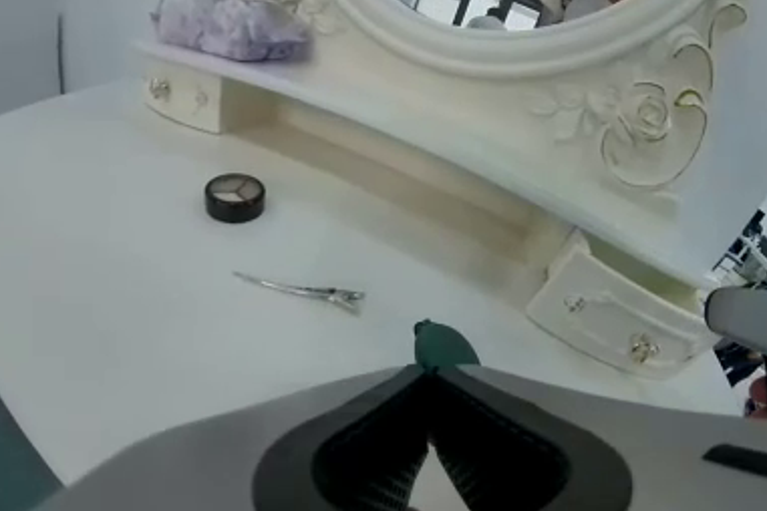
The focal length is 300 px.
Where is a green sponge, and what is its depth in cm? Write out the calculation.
Location: (443, 349)
Opposite edges: (415, 346), (467, 340)
Size in pixels = √((467 - 415)² + (346 - 340)²) = 52 px
Actual size ≈ 2.2 cm
Distance from the camera = focal length · actual size / size in pixels = 300 · 2.2 / 52 = 12.7 cm
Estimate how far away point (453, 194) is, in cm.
38.2
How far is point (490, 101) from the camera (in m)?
0.33
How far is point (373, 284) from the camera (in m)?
0.22
